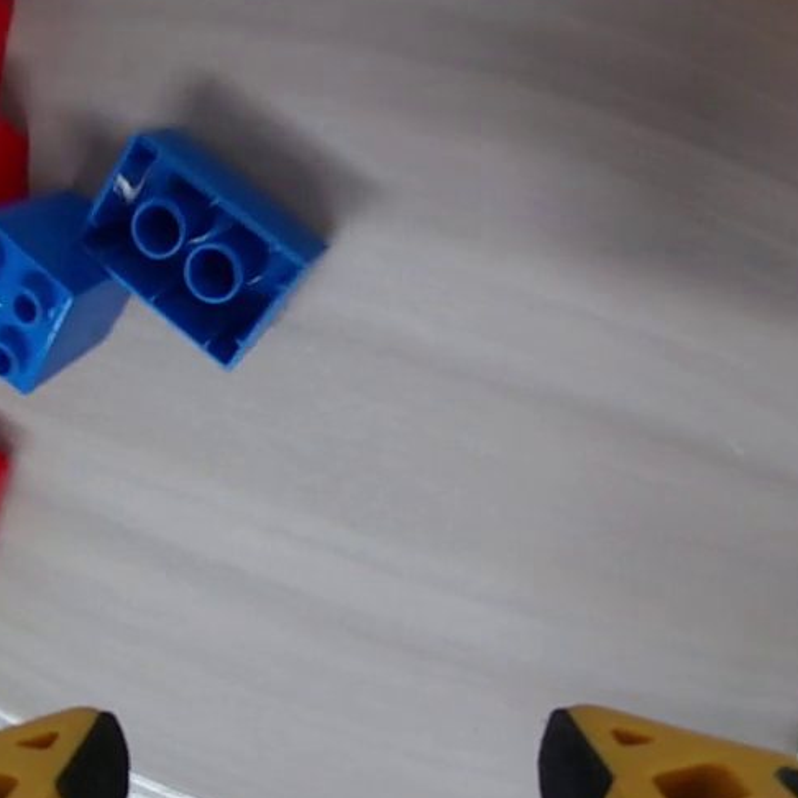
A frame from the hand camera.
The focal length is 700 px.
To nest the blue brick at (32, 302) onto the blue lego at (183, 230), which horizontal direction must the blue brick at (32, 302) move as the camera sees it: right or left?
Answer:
right
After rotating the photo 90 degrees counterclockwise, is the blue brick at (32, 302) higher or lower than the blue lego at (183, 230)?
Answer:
lower
